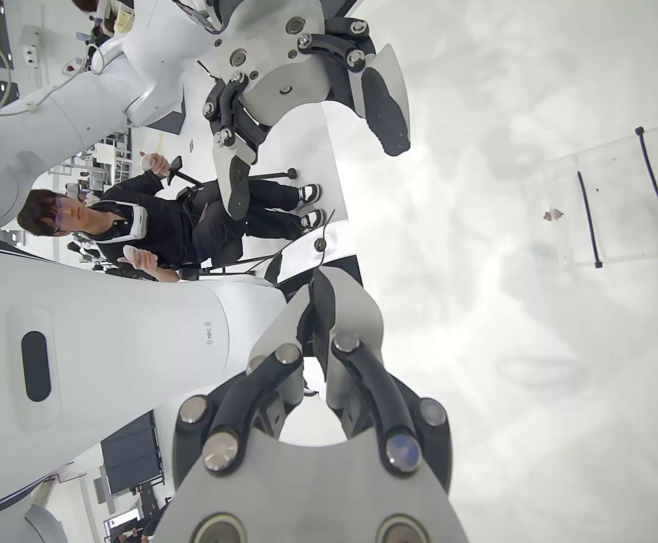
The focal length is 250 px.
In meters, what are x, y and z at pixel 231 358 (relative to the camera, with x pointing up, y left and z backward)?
(-0.154, 0.164, -0.455)

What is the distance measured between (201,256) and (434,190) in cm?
110.8

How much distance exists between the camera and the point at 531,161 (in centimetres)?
22.8

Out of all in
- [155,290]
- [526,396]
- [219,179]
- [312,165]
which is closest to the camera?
[219,179]

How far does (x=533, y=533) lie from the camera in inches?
9.20

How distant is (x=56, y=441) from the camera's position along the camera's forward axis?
228mm

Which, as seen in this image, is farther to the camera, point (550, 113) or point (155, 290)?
point (155, 290)

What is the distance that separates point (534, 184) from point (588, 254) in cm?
7.9

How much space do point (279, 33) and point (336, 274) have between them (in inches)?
5.57

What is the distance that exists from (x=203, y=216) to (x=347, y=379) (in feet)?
3.764

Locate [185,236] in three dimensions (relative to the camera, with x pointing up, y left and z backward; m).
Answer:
(0.167, 0.616, -1.125)

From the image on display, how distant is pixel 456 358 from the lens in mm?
299

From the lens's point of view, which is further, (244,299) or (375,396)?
(244,299)

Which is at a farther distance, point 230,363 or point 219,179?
point 230,363

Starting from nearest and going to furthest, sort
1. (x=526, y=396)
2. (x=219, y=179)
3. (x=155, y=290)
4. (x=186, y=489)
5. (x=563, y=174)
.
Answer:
1. (x=186, y=489)
2. (x=219, y=179)
3. (x=563, y=174)
4. (x=526, y=396)
5. (x=155, y=290)

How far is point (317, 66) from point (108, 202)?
1.223 metres

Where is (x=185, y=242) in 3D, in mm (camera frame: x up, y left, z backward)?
(139, 619, -1127)

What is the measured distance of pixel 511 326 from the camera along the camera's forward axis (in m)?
0.254

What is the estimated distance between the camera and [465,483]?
0.292m

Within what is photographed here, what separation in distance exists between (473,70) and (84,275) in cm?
51.8

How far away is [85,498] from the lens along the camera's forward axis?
300.4 cm

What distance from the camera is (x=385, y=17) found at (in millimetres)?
322

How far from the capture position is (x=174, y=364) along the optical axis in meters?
0.375
